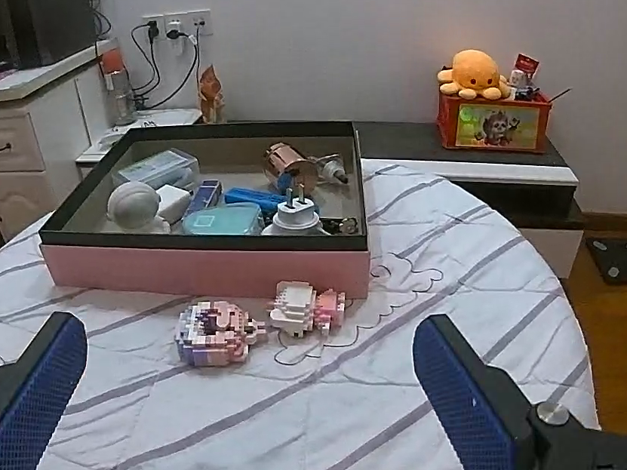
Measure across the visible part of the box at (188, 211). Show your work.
Real size ~ 30.6 cm
Edge pixels: (53, 213), (364, 209)
Apparent size = sqrt((364 - 53)**2 + (213 - 209)**2) = 311 px
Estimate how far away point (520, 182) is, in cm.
107.9
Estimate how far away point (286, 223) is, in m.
0.373
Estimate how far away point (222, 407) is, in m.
0.280
